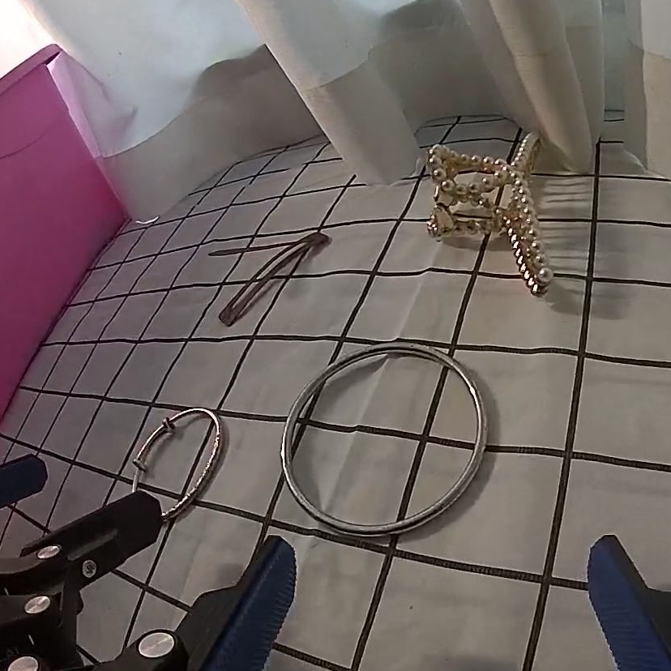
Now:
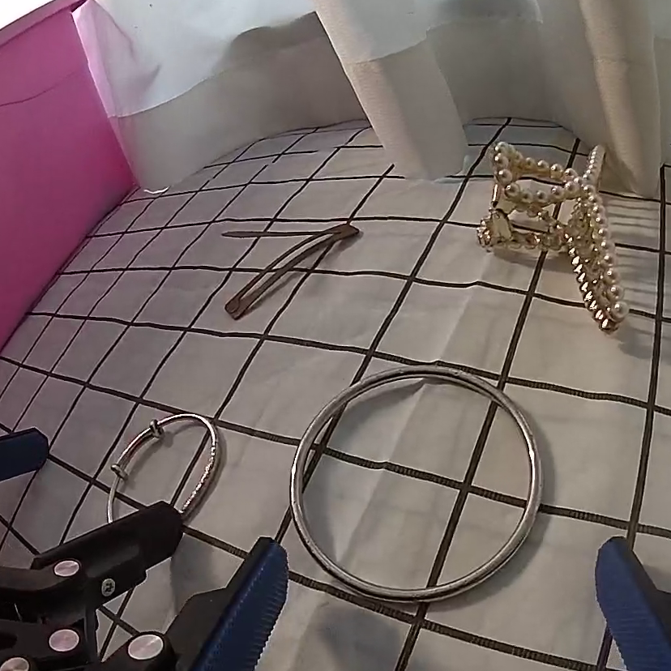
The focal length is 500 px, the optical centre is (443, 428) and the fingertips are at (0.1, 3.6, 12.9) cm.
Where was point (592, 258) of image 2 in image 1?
[523, 235]
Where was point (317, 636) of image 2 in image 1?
[309, 573]
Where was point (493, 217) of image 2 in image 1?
[436, 211]
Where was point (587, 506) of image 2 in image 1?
[528, 441]
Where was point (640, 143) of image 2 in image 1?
[566, 125]
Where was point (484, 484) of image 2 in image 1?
[440, 433]
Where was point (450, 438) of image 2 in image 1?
[410, 400]
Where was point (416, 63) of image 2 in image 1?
[361, 82]
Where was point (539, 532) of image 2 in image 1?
[487, 467]
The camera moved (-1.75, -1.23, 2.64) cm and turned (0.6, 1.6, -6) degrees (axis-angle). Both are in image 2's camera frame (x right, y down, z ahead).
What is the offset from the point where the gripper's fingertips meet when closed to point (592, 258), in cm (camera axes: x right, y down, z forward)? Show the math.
Same point in image 1: (523, 235)
Lens distortion: too large to triangulate
Estimated depth ≈ 15.7 cm
Right of the camera ≈ 5.1 cm
Down from the camera ≈ -5.7 cm
From the fingertips = (right, down, depth) - fingertips = (5.1, -5.7, 15.7) - (0.1, 3.6, 12.9) = (5.0, -9.3, 2.8) cm
If I closed now, would that point be between the fingertips? no
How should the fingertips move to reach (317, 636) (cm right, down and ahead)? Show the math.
Same point in image 1: (309, 573)
Lens distortion: too large to triangulate
Estimated depth ≈ 12.0 cm
Right of the camera ≈ -3.3 cm
Down from the camera ≈ 5.5 cm
From the fingertips = (right, down, depth) - fingertips = (-3.3, 5.5, 12.0) - (0.1, 3.6, 12.9) = (-3.4, 1.9, -0.9) cm
If I closed now, would that point be between the fingertips? maybe
